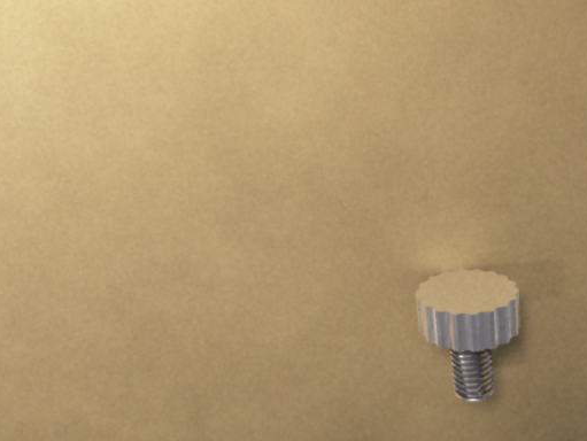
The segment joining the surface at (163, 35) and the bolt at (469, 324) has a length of 15cm.
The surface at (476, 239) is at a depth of 27cm.
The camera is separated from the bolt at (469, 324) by 24cm.
